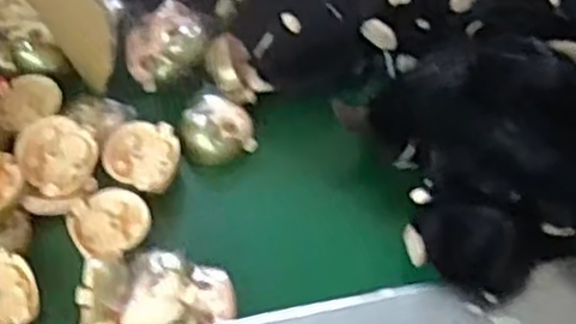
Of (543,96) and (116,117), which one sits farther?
(116,117)

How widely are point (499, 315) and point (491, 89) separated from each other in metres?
0.13

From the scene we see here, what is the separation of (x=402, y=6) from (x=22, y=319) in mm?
338

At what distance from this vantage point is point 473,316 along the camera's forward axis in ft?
1.44

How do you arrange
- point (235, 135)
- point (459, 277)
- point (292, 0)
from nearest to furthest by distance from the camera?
point (459, 277), point (235, 135), point (292, 0)

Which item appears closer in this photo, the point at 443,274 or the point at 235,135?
the point at 443,274

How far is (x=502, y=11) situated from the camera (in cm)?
54.1

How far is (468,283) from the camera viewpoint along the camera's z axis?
44.4 cm

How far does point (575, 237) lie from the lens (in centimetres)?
46.3

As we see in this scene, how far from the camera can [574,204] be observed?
18.10 inches

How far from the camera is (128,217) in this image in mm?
479

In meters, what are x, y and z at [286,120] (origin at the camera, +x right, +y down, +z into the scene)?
(-0.001, -0.029, 0.559)

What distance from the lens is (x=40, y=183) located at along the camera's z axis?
48.0cm

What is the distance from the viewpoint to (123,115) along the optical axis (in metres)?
0.54

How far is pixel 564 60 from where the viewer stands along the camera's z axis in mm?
471

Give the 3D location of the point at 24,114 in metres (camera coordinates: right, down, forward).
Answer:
(-0.179, -0.032, 0.528)

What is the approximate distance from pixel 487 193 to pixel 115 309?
214 mm

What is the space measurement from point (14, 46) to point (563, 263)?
0.39m

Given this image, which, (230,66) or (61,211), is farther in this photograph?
(230,66)

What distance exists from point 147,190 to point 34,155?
0.07 metres

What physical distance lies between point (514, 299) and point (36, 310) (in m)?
0.26

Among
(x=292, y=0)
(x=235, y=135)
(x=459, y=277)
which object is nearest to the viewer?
(x=459, y=277)

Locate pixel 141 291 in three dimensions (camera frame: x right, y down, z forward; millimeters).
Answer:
(-79, 69, 429)
